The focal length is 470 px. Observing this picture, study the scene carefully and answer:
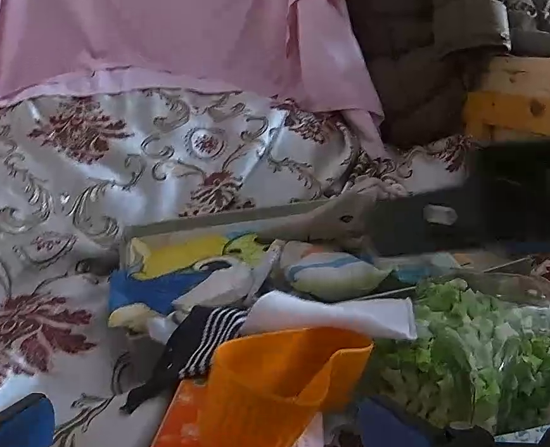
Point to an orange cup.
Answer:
(272, 390)

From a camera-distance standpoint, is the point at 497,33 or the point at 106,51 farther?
the point at 106,51

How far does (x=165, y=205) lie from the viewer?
588 mm

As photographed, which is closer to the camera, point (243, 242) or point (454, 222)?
point (454, 222)

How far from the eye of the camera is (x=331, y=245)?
1.232 feet

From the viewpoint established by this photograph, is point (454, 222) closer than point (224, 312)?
Yes

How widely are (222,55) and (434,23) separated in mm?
493

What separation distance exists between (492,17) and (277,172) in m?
0.448

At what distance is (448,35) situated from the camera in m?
0.724

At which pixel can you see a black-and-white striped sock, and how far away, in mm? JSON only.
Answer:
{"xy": [211, 330], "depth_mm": 268}

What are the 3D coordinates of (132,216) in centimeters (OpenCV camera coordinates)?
(-17.1, -1.0, 55.5)

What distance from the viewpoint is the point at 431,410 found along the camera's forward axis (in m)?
0.247

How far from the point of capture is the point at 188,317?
0.924 feet

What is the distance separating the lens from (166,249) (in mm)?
523

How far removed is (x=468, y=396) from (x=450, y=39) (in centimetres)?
67.0

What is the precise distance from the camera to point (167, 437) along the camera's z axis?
18.5 cm

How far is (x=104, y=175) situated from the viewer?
0.611 m

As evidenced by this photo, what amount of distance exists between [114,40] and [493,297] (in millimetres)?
930

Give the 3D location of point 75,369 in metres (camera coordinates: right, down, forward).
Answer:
(-0.138, 0.100, 0.298)
